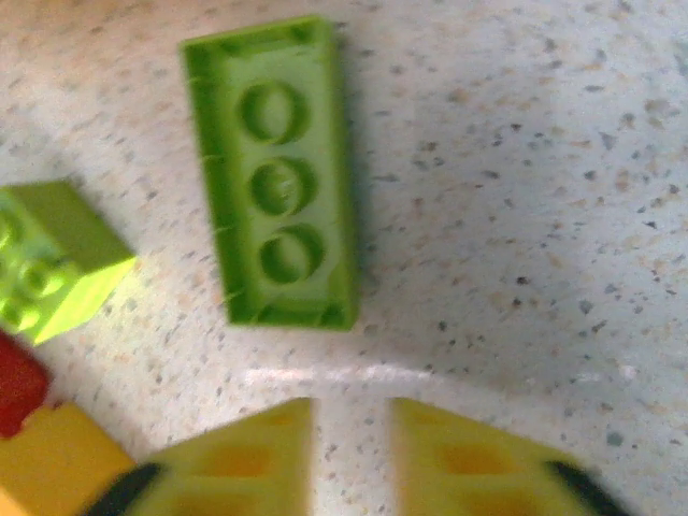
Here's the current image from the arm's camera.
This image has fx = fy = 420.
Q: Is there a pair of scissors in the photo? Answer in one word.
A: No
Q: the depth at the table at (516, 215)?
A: 9.0 cm
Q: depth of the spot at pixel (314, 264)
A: 9.5 cm
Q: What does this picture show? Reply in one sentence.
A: It shows a few colourful toy building bricks on a pale speckled surface, with the yellow tips of a gripper in view.
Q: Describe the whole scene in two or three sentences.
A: A green toy brick lies upside down on a pale speckled surface, showing three round tubes inside it. To the left are another green brick, a red one and a yellow-orange one, all partly cut off by the edge of the photo. Two blurry yellow gripper fingers reach in from the bottom.
